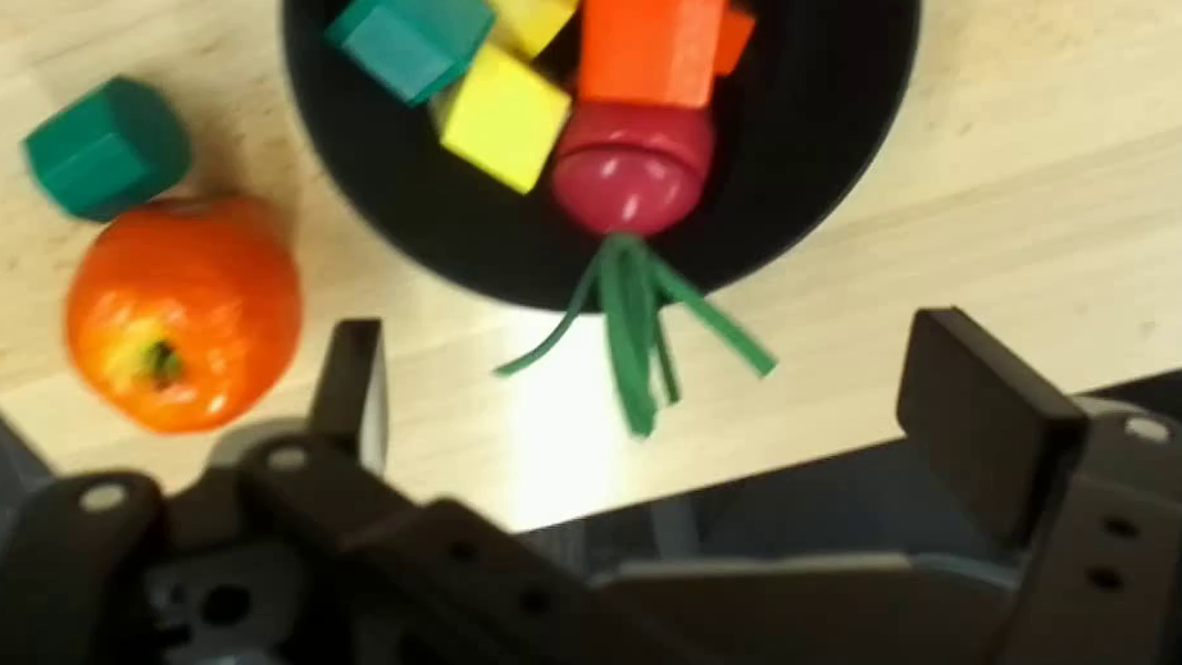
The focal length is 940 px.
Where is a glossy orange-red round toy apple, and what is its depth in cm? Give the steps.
Position in the image: (186, 301)
Edge pixels: (178, 202), (189, 431)
Apparent size = √((189 − 178)² + (431 − 202)²) = 229 px
True size ≈ 7.6 cm
Distance = focal length × true size / apparent size = 940 × 7.6 / 229 = 31.2 cm
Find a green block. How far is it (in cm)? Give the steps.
Position in the image: (105, 151)
Edge pixels: (47, 193), (173, 112)
Apparent size = √((173 − 47)² + (193 − 112)²) = 150 px
True size ≈ 5.1 cm
Distance = focal length × true size / apparent size = 940 × 5.1 / 150 = 32.0 cm
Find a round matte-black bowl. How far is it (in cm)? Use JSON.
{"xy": [807, 103], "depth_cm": 28.9}
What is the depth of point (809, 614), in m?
0.087
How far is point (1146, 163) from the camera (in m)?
0.343
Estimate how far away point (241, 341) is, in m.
0.298
